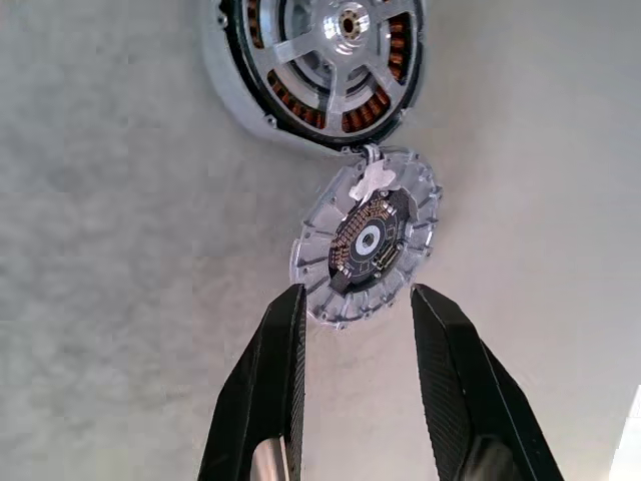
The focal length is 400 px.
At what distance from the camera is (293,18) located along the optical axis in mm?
119

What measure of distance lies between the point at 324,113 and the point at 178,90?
4.7 centimetres

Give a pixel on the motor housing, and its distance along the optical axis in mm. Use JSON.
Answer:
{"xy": [225, 70], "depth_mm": 118}

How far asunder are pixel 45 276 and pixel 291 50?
0.327ft

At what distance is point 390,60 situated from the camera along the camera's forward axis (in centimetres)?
14.9

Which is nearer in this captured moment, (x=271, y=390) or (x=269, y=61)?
(x=271, y=390)

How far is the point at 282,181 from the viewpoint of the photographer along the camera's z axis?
15.4cm

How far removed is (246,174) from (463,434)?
108 millimetres

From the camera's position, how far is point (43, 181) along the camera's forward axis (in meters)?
0.11

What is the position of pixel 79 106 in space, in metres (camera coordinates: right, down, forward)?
(-0.065, -0.036, 0.109)

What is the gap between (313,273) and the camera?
153 millimetres

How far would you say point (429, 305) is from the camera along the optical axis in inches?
3.63

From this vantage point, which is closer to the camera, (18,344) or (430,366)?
(430,366)

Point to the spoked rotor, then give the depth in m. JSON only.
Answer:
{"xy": [335, 40], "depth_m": 0.128}

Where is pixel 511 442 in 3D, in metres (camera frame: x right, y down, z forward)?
(0.030, 0.031, 0.060)

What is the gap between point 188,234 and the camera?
140 millimetres

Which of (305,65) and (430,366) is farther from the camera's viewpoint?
(305,65)

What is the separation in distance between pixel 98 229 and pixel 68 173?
0.02 meters

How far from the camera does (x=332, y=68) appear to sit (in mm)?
132
